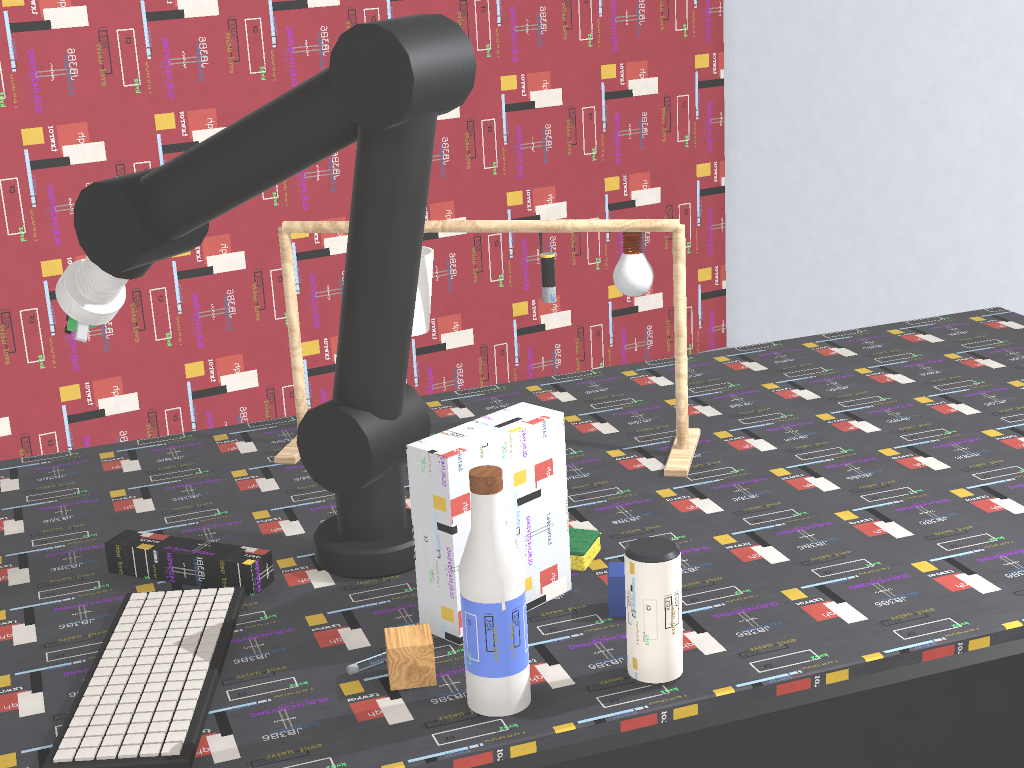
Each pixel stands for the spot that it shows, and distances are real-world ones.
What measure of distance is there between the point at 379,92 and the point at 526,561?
0.504 metres

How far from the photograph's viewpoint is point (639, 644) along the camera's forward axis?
1.431 metres

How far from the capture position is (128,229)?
5.598ft

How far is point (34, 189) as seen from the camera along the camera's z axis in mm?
4387

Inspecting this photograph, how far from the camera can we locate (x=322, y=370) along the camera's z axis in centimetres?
495.7

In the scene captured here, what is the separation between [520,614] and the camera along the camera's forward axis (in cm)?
138.6

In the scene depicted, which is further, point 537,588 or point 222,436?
point 222,436

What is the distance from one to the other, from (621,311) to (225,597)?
12.833ft

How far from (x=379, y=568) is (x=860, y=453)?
27.11 inches

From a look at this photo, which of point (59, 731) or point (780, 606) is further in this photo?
point (780, 606)

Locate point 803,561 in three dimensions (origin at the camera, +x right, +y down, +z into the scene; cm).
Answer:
(32.4, 19.8, 169.2)

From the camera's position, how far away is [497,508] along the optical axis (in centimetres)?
136.1

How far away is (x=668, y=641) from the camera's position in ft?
4.683

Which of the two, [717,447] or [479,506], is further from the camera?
[717,447]

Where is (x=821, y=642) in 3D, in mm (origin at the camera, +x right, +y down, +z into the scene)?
(307, 257, 1509)

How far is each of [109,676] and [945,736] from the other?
2.584ft

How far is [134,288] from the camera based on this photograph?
459.6 cm
